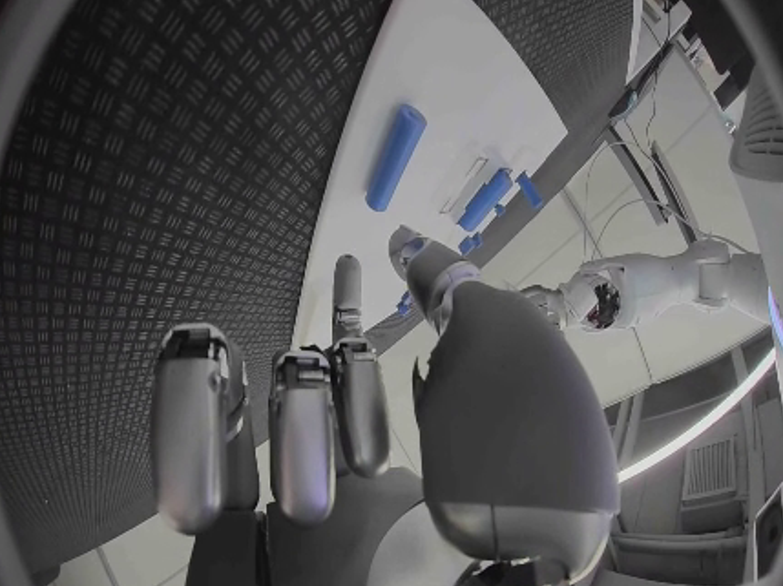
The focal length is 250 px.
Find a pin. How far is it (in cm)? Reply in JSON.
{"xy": [395, 156], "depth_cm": 10.3}
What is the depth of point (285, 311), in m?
0.193
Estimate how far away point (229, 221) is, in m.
0.093
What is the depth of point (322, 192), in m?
0.123
